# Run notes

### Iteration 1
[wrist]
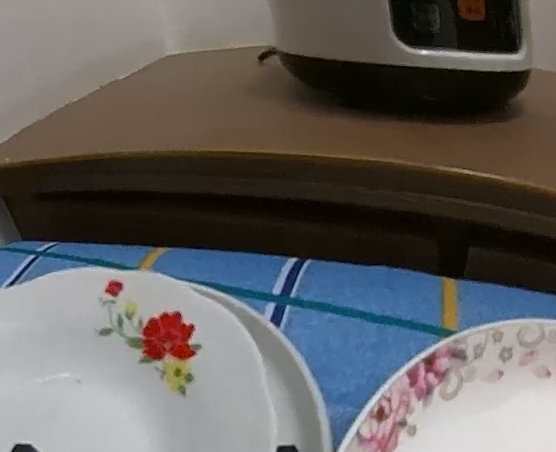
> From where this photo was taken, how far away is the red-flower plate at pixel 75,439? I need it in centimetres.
~14.0 centimetres

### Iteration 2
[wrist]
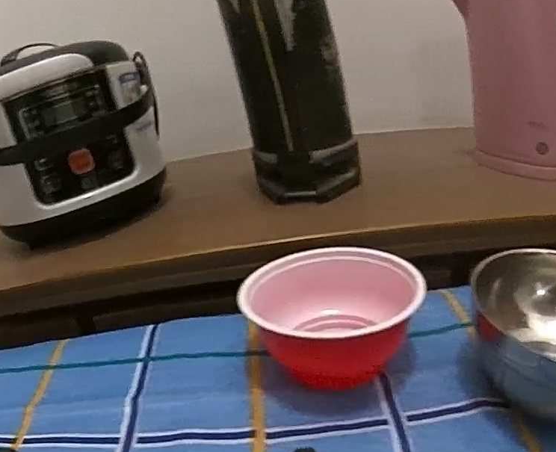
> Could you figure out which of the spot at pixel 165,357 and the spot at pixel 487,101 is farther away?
the spot at pixel 487,101

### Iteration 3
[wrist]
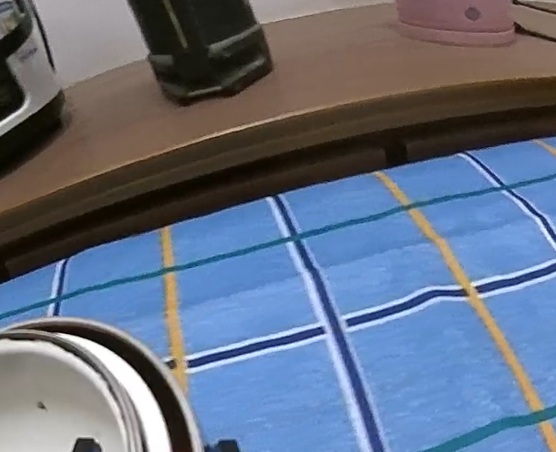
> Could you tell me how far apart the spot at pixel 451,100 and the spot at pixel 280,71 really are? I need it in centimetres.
~16.3 centimetres
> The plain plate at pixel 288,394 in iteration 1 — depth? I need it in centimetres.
~16.0 centimetres
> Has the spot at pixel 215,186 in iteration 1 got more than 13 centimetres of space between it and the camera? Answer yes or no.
yes
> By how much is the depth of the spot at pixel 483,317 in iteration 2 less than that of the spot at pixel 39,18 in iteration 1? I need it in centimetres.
16.7 centimetres
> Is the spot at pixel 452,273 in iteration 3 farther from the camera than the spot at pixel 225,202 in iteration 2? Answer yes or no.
no
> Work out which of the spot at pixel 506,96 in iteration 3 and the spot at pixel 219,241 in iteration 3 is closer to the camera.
the spot at pixel 219,241 in iteration 3
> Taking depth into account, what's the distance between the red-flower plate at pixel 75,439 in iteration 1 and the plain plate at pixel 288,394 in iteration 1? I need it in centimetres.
~8.1 centimetres
